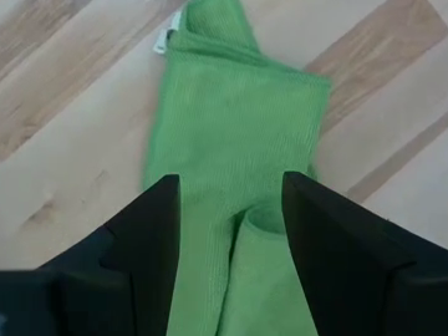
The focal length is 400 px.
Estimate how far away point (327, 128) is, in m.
0.287
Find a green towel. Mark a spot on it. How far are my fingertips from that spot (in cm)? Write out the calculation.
Where the fingertips would meet: at (229, 191), depth ≈ 11.0 cm
Green towel: at (242, 108), depth ≈ 27.2 cm
Ahead = object depth - fingertip depth = 27.2 - 11.0 = 16.2 cm
Right of the fingertips ≈ 2.4 cm
Down from the fingertips ≈ -2.7 cm
Distance = √(ahead² + right² + down²) = √(16.2² + 2.4² + (-2.7)²) = 16.6 cm
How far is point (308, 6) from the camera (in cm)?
27.7
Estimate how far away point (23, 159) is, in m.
0.296
